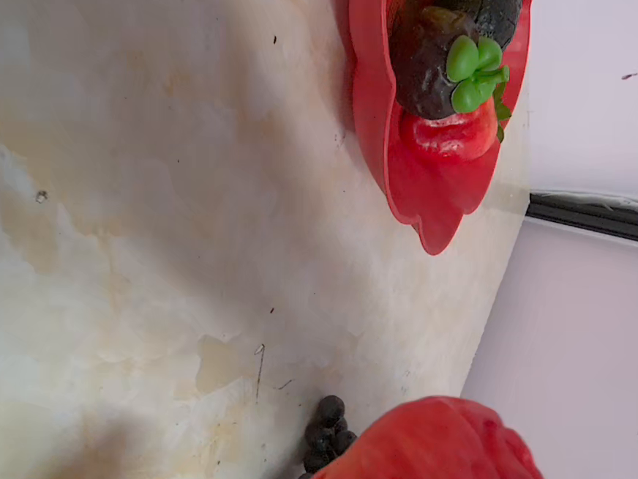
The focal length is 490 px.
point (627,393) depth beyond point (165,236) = 506 millimeters
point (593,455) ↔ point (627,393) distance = 101 millimeters
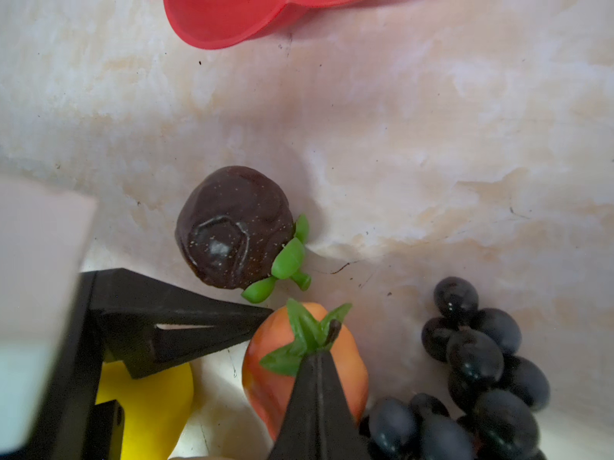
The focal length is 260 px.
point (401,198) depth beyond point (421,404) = 26 millimeters
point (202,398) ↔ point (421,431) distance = 156 millimeters
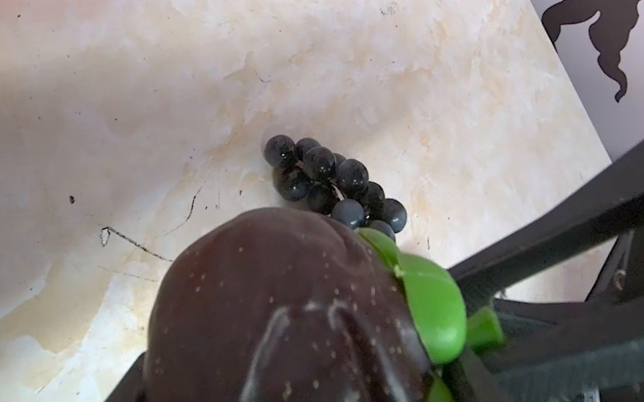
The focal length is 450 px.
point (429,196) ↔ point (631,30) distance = 391 millimeters
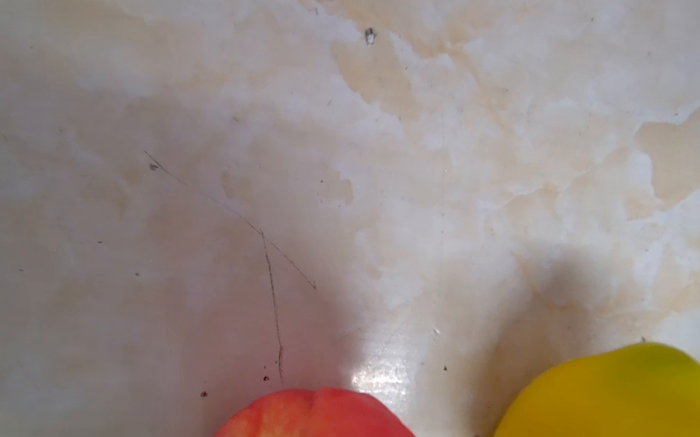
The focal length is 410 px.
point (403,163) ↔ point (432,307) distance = 43 millimeters
